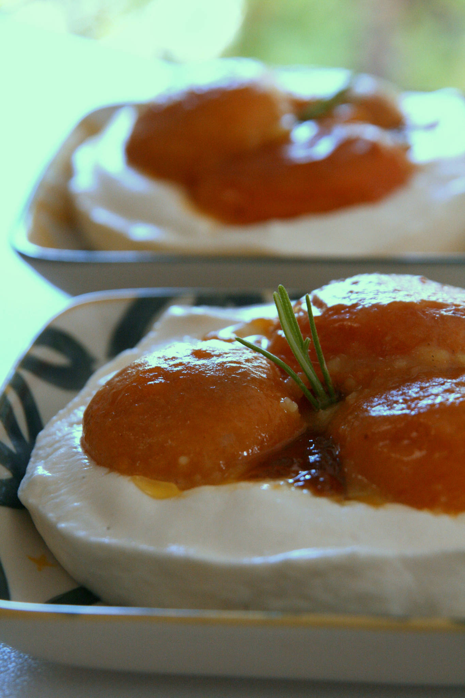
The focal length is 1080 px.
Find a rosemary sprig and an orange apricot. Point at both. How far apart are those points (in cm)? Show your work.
Rosemary sprig: pixel (300, 352), depth: about 21.8 cm
Orange apricot: pixel (190, 415), depth: about 21.2 cm
Gap across the image: about 2.5 cm
Depth gap = 21.8 - 21.2 = 0.6 cm
Distance = sqrt(gap across the image^2 + depth gap^2) = sqrt(2.5^2 + 0.6^2) = 2.6 cm
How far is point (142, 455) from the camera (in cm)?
21.2
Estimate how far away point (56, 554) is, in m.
0.215
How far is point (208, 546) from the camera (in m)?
0.199
